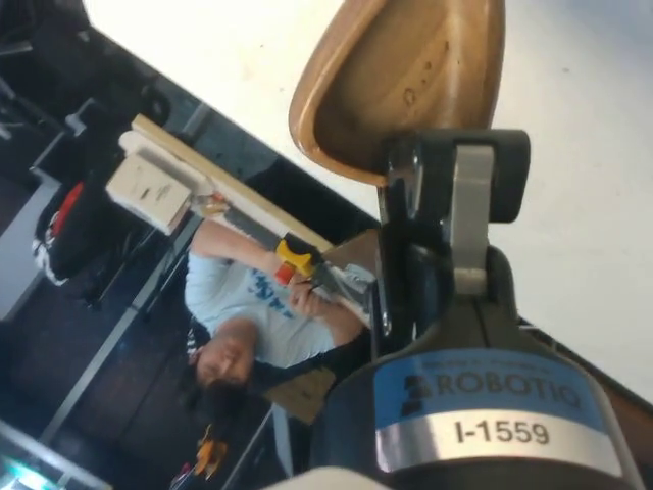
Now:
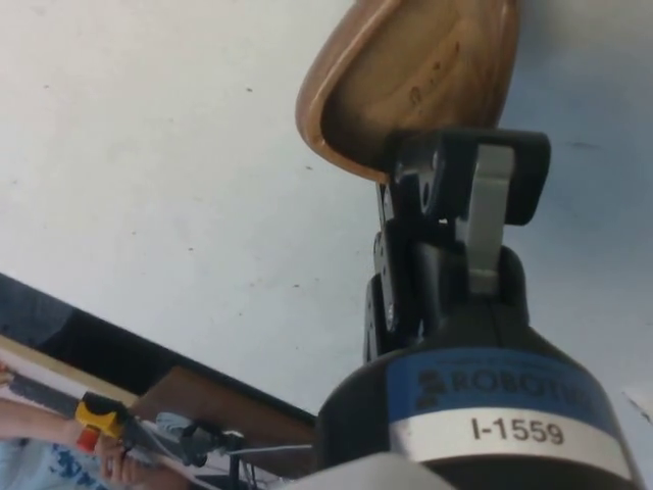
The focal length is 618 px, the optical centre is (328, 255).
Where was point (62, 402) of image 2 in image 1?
[266, 236]
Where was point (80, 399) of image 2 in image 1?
[281, 237]
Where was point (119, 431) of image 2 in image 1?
[311, 270]
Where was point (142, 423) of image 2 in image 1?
[331, 268]
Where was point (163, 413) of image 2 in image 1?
[352, 266]
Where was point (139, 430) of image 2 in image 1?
[327, 273]
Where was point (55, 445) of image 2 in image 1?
[255, 270]
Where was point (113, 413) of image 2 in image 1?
[309, 255]
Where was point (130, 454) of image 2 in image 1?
[315, 291]
